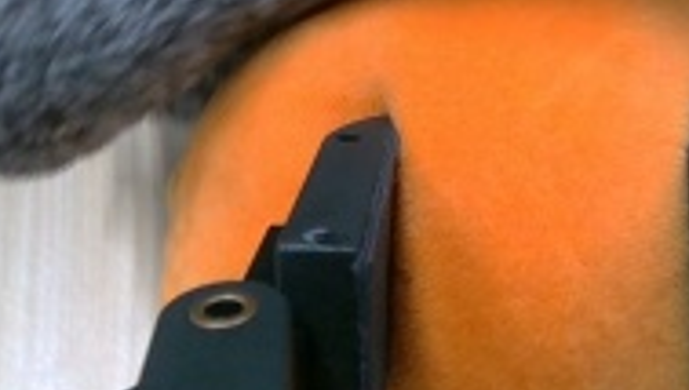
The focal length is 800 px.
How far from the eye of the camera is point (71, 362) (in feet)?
0.701

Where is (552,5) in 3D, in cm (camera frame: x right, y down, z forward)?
(2.6, -2.3, 9.4)

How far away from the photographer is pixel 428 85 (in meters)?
0.093

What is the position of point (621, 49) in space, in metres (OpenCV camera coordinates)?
(0.034, -0.018, 0.093)

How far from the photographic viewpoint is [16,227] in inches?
9.40

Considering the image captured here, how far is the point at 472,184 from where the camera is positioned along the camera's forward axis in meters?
0.090

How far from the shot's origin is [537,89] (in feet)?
0.301

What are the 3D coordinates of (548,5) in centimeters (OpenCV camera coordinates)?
(2.5, -2.3, 9.4)

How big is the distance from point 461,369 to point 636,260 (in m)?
0.023

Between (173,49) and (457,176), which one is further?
(173,49)

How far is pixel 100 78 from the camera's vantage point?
5.09 inches

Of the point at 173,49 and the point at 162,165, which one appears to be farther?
the point at 162,165

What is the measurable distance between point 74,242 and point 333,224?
0.583ft

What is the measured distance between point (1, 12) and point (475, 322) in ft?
0.296

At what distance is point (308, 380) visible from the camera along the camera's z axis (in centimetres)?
7.5

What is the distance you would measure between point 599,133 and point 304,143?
0.122 ft

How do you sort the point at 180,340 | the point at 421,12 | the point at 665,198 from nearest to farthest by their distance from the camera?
the point at 180,340 → the point at 665,198 → the point at 421,12

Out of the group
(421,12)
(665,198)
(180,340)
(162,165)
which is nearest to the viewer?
(180,340)

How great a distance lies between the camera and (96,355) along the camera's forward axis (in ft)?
0.705

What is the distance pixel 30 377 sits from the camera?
0.212 m

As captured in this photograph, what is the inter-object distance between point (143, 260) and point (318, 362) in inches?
6.58

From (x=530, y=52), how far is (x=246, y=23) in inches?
2.06

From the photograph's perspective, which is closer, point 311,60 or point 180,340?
point 180,340
